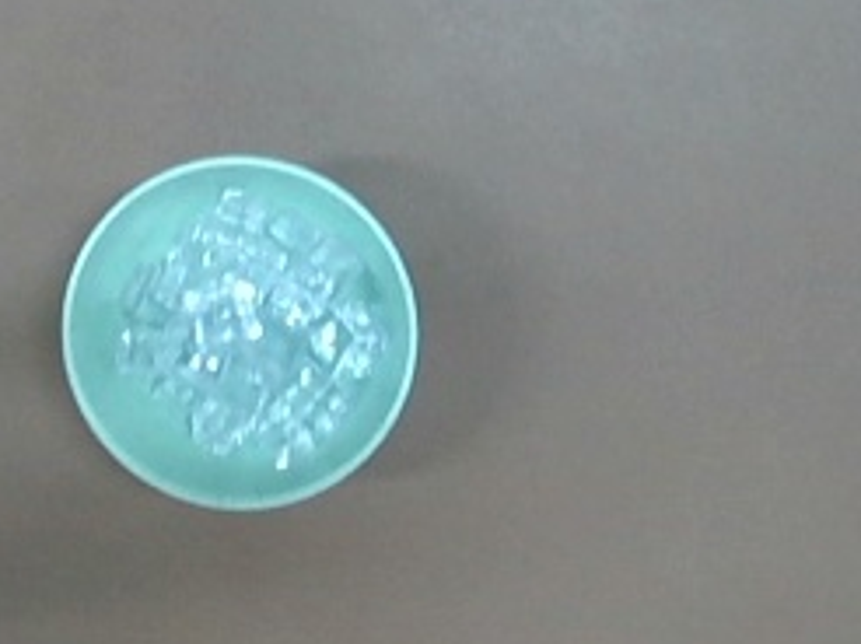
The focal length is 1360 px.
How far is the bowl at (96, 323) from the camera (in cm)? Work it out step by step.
Physical size ≈ 13.7 cm
Edges: (61, 332), (418, 332)
Apparent size = 418 − 61 = 357 px
Depth = focal length × physical size ÷ apparent size = 1360 × 13.7 ÷ 357 = 52.2 cm
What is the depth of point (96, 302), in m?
0.53
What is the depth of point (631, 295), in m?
0.56
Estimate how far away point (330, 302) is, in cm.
53.8
